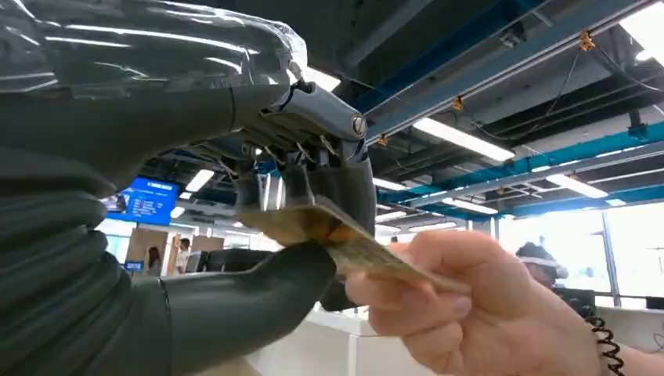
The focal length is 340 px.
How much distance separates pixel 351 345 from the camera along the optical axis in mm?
337
